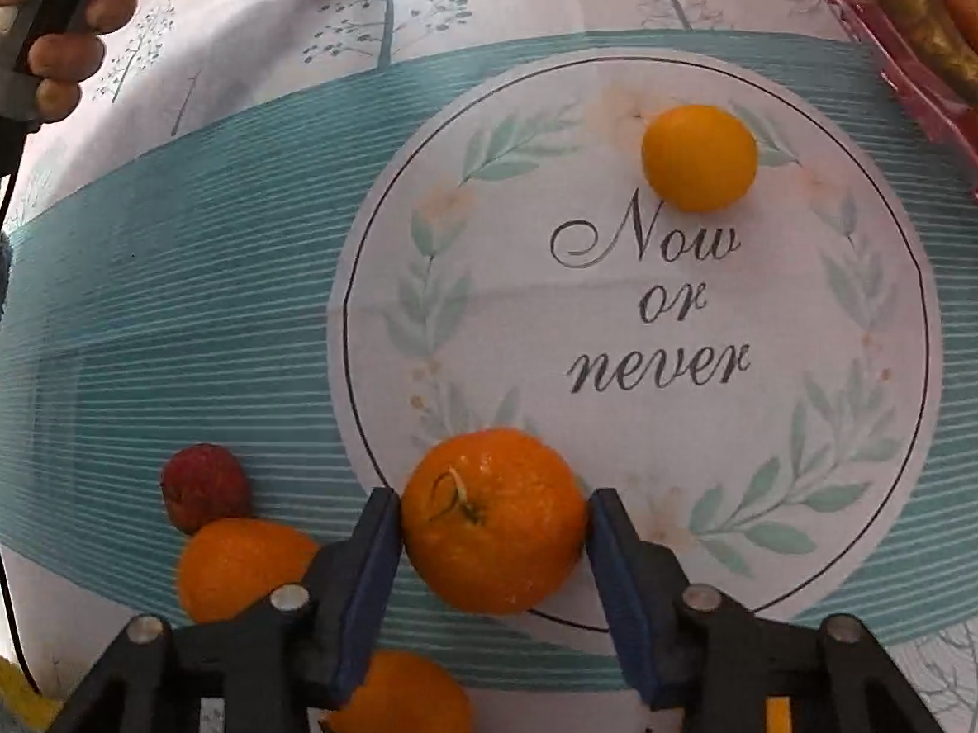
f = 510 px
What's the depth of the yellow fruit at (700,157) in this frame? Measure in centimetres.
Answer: About 12.0 cm.
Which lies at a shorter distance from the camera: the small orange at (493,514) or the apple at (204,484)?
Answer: That would be the small orange.
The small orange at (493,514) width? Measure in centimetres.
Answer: Something like 4.2 cm.
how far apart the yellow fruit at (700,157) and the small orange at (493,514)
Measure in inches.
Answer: About 4.2 in apart.
